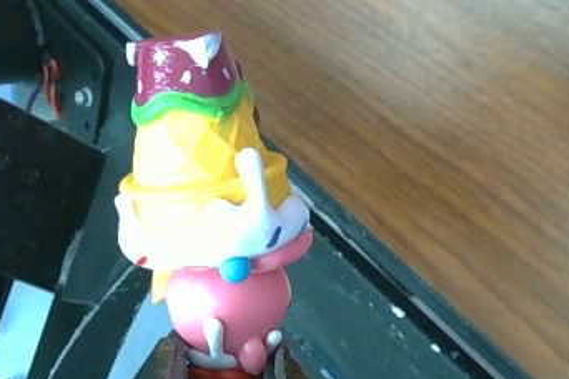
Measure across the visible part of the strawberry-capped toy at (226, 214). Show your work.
True size ~ 3.5 cm
Edge pixels: (133, 261), (289, 183)
Size in the image = sqrt((289 - 133)**2 + (261 - 183)**2) = 174 px
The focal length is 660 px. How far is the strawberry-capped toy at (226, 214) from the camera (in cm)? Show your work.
Depth = focal length * true size / size in the image = 660 * 3.5 / 174 = 13.3 cm
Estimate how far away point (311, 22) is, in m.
0.294
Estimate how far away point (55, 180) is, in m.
0.206
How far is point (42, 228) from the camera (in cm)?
20.3
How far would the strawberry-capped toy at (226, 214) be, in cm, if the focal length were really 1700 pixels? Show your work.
Depth = focal length * true size / size in the image = 1700 * 3.5 / 174 = 34.2 cm
